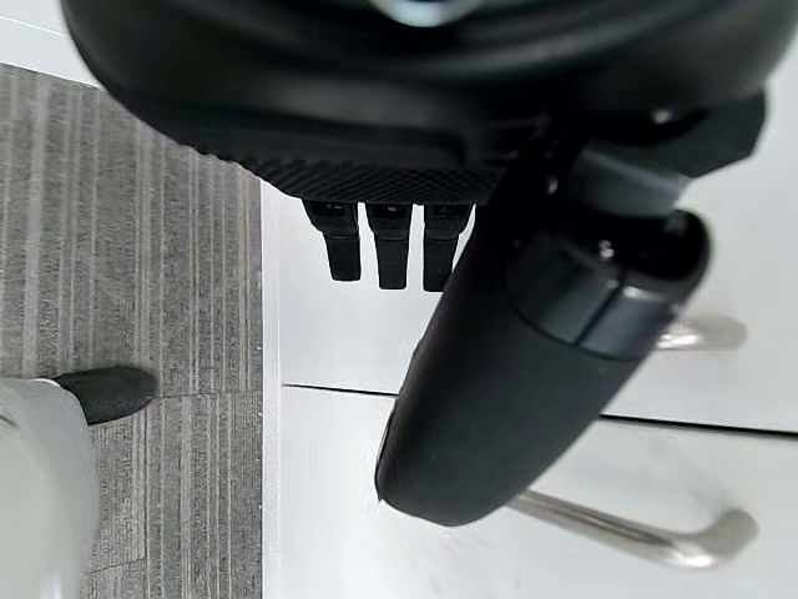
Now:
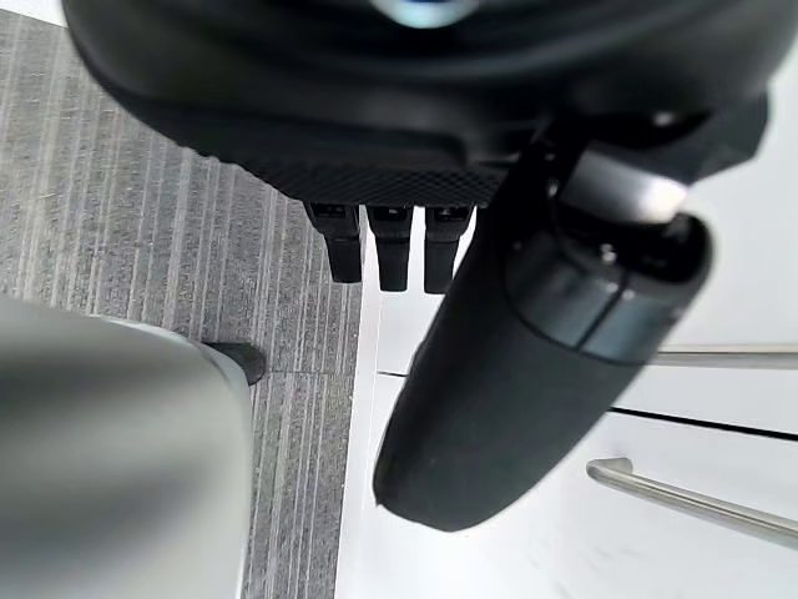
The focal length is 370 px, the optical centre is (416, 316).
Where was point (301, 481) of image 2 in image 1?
[211, 509]
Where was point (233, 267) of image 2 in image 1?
[104, 288]
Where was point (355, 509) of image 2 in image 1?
[274, 531]
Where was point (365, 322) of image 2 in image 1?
[268, 333]
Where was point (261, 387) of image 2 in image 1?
[151, 415]
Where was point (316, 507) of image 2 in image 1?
[232, 533]
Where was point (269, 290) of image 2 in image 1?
[151, 309]
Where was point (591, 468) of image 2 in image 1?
hidden
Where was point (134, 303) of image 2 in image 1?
out of view
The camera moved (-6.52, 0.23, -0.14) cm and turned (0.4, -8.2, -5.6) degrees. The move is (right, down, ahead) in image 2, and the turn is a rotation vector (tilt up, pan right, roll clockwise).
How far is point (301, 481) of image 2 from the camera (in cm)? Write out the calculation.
Match in image 1: (211, 509)
Lens distortion: small
Corrected for the turn = (211, 509) rotated by (-0.4, 8.2, 5.6) degrees = (259, 482)
Disparity in x = 259 - 301 = -42 px
Pixels from centre = 259 - 416 = -157 px
Depth = (focal length * move right - pixels from centre * move ahead) / disparity = (370 * (-6.52) - (-157) * (-0.14)) / (-42) = (-2412.4 - 21.98) / (-42) = -2434.38 / (-42) = 58.0 cm
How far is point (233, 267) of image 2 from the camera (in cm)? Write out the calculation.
Match in image 1: (104, 288)
Lens distortion: small
Corrected for the turn = (104, 288) rotated by (-0.4, 8.2, 5.6) degrees = (189, 268)
Disparity in x = 189 - 233 = -44 px
Pixels from centre = 189 - 416 = -227 px
Depth = (focal length * move right - pixels from centre * move ahead) / disparity = (370 * (-6.52) - (-227) * (-0.14)) / (-44) = (-2412.4 - 31.78) / (-44) = -2444.18 / (-44) = 55.5 cm
